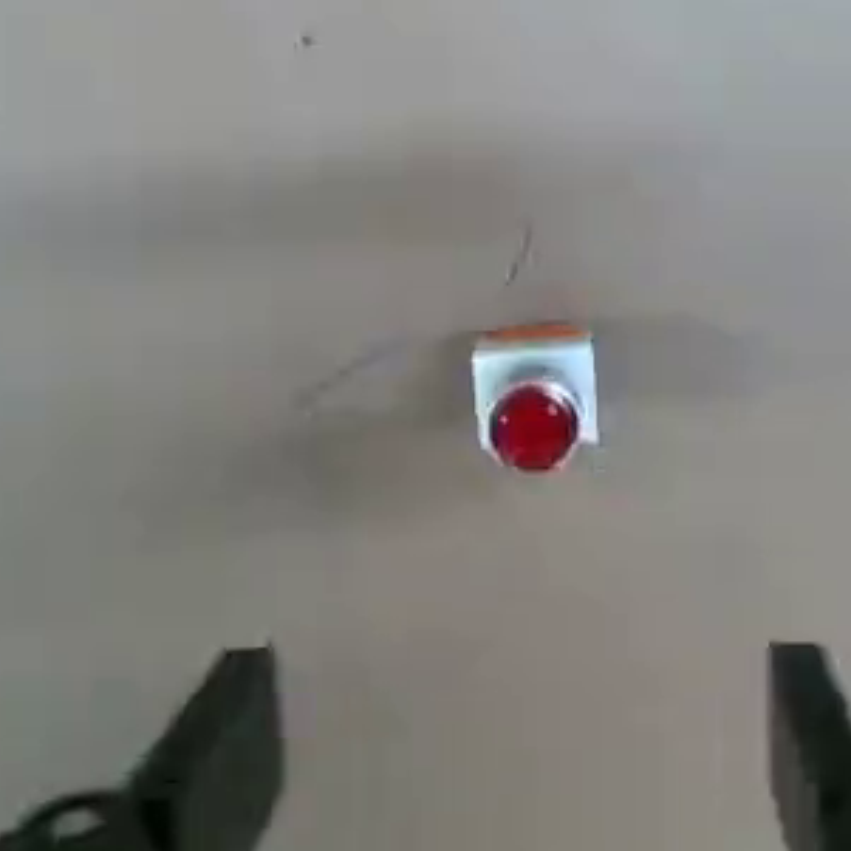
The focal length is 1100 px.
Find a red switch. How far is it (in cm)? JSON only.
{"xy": [538, 425], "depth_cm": 30.3}
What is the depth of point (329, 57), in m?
0.358
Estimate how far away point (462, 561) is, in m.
0.394
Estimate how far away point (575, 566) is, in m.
0.396
